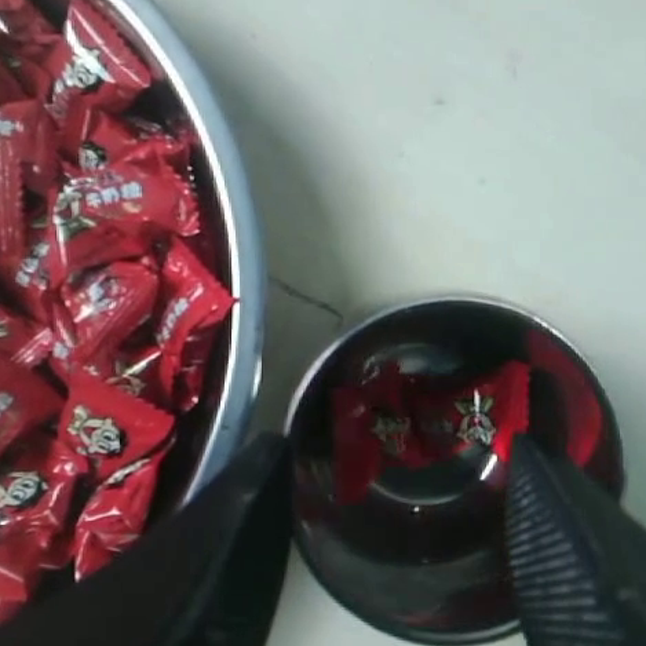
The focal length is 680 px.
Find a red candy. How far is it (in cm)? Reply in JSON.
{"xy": [109, 426], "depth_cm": 17.8}
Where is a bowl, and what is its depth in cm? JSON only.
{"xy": [433, 597], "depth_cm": 14.5}
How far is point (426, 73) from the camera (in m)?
0.214
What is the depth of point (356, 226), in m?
0.211
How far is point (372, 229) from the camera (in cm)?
21.1
